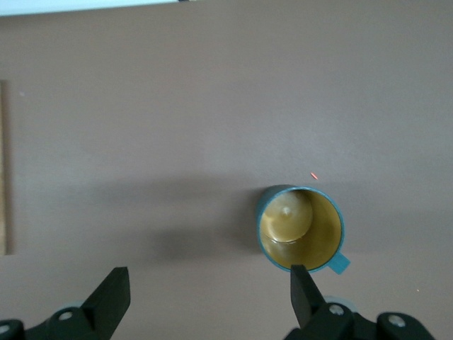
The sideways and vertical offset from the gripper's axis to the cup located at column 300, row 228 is 4.2 in to the right and 1.4 in down.
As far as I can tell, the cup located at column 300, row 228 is 13.9 in from the camera.
